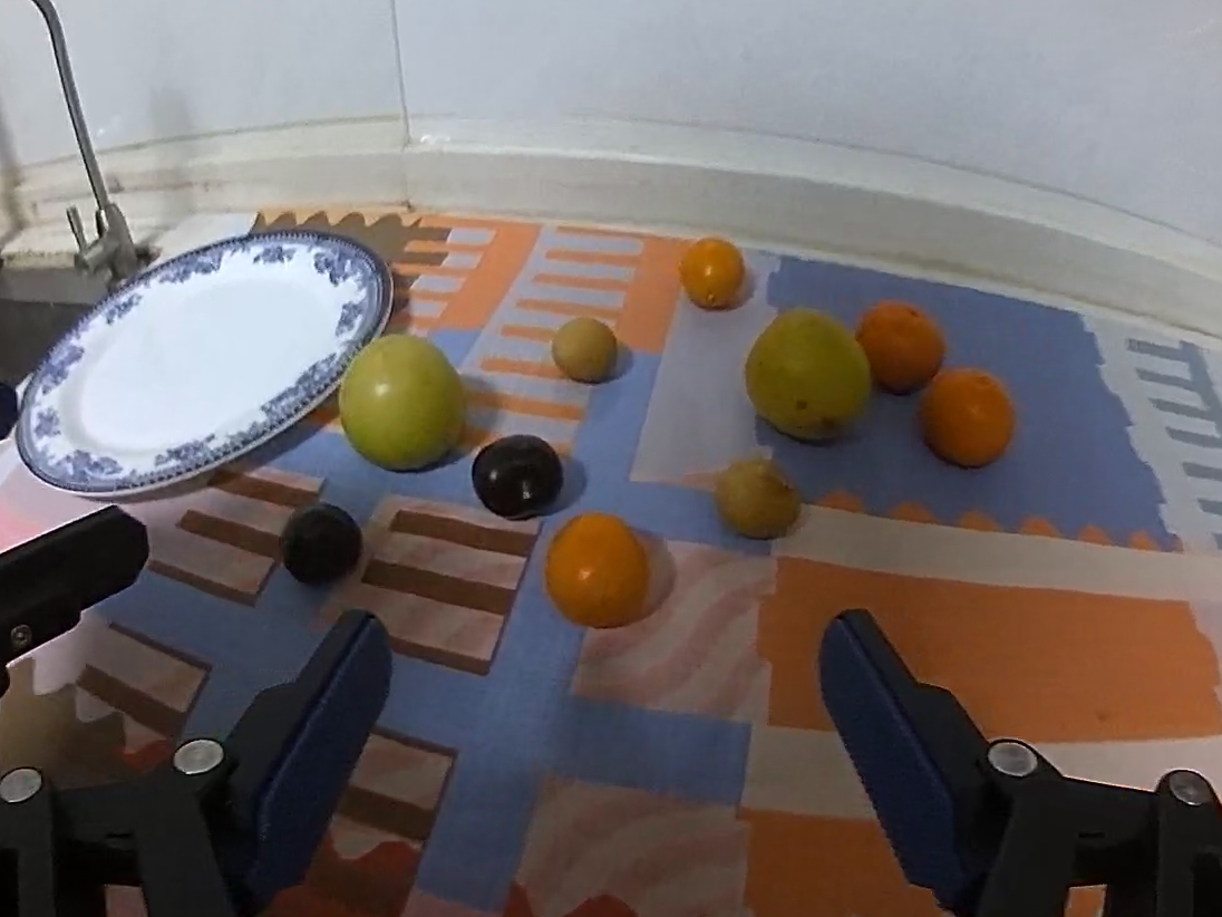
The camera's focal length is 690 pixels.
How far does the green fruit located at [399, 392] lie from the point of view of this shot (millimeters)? 233 mm
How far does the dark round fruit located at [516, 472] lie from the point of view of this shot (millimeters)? 225 mm
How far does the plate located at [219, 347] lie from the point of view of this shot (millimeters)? 316 mm
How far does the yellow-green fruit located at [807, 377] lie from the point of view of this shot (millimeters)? 240 mm
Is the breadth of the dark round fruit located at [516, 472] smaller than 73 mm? yep
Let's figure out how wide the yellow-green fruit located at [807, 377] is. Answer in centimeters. 5 cm
